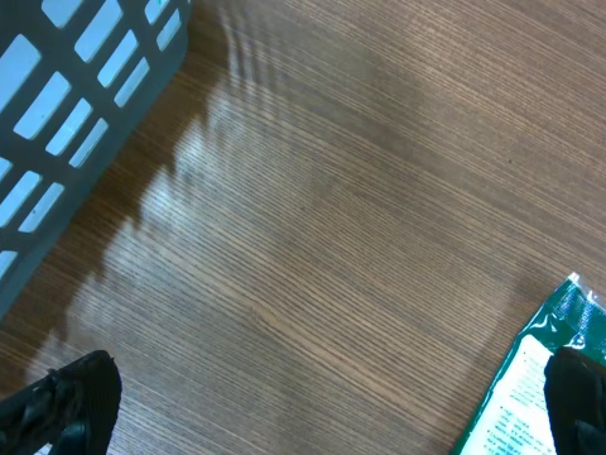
Operator: You're trying to reach the green packet near [575, 322]. Move left or right? Answer in a sentence.
Robot: Relative to my fingers, the green packet near [575, 322] is on my right.
Operator: How far forward along the gripper's axis does the green packet near [575, 322] sit relative to the gripper's fingertips? Answer in a sentence.
Robot: For the fingertips to be even with the green packet near [575, 322], the arm must advance 12.8 centimeters.
